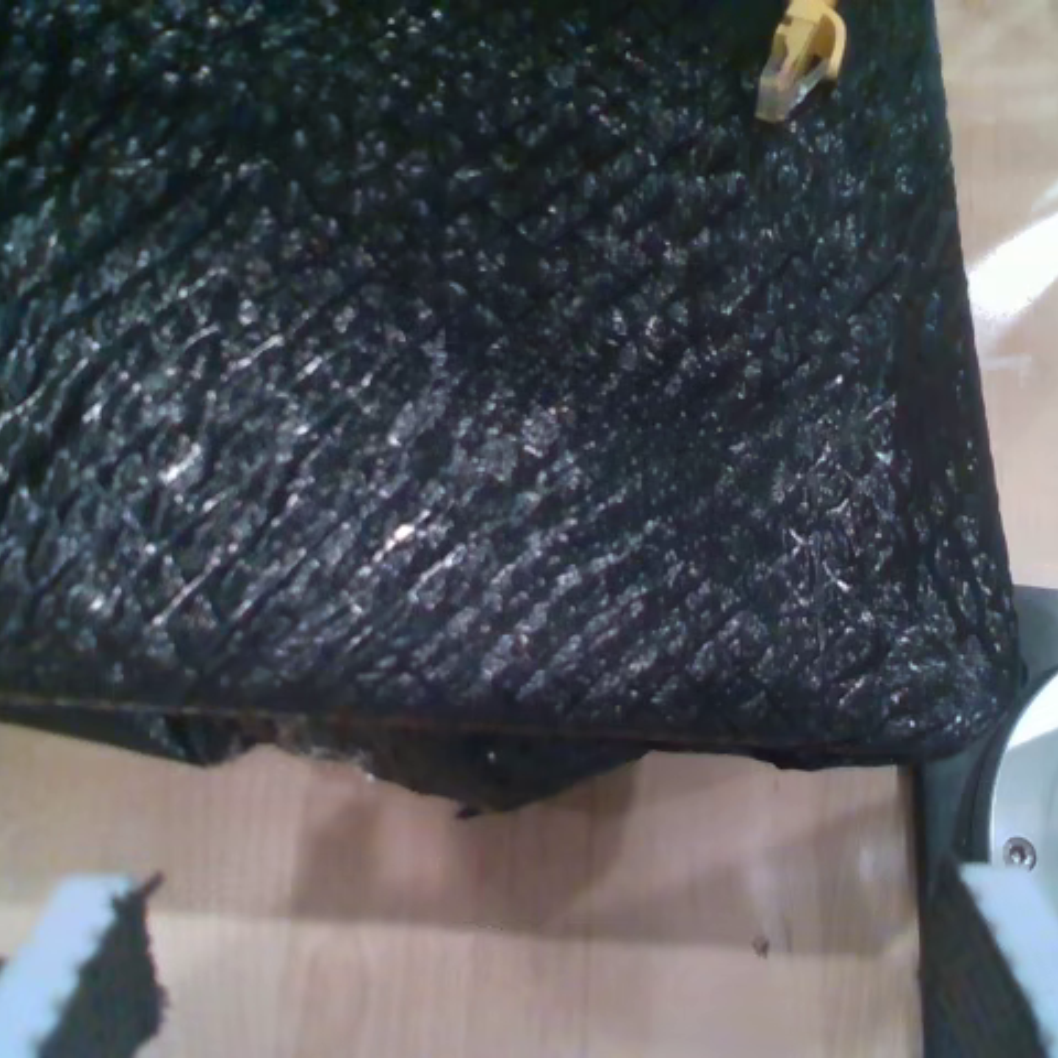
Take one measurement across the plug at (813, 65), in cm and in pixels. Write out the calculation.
True size ~ 1.6 cm
Edges: (770, 52), (839, 73)
Size in the image = sqrt((839 - 770)**2 + (73 - 52)**2) = 72 px
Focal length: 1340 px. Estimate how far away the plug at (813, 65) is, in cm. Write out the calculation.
Depth = focal length * true size / size in the image = 1340 * 1.6 / 72 = 29.8 cm
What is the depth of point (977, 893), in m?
0.117
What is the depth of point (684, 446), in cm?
25.3
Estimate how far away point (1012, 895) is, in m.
0.116
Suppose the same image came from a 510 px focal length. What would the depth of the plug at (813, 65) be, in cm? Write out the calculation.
Depth = focal length * true size / size in the image = 510 * 1.6 / 72 = 11.3 cm
